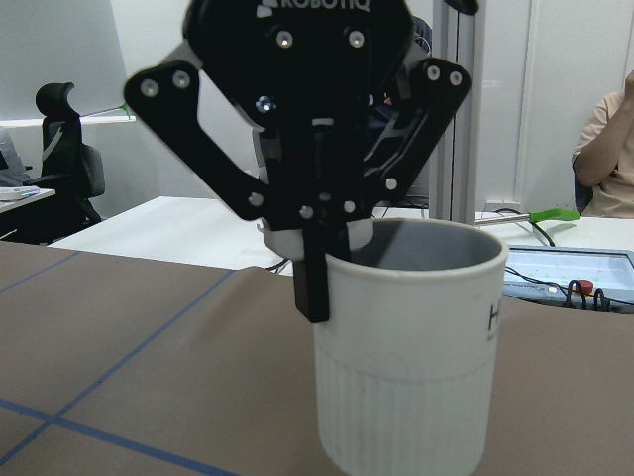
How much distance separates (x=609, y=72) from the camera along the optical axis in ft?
6.934

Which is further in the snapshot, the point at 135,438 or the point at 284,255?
the point at 135,438

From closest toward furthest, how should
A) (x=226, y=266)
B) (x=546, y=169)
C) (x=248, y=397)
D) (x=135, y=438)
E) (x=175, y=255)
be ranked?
(x=135, y=438), (x=248, y=397), (x=226, y=266), (x=175, y=255), (x=546, y=169)

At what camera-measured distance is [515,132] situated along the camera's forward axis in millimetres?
2341

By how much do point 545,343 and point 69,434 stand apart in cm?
58.0

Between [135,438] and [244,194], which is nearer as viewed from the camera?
[244,194]

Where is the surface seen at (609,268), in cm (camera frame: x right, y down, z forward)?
(58.1, 6.3, 91.1)

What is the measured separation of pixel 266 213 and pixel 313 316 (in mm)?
50

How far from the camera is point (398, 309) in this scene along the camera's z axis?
18.2 cm

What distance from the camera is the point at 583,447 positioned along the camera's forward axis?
43.8 centimetres

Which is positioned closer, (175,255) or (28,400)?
(28,400)

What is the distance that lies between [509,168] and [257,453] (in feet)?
7.550

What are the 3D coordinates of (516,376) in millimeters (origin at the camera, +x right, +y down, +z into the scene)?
(234, 165, 539)

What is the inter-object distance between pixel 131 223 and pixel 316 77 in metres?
1.457

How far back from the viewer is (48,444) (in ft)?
1.619

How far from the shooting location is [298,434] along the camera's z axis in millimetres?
480

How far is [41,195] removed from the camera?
201.3 cm

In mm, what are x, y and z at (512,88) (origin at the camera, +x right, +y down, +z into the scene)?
(965, -733, 2272)

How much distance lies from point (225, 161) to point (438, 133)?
0.298 ft

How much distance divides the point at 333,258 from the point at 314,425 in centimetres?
35.6

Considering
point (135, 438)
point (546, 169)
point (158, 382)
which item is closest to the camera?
point (135, 438)

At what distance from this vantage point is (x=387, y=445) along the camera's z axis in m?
0.203

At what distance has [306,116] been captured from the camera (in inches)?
6.99
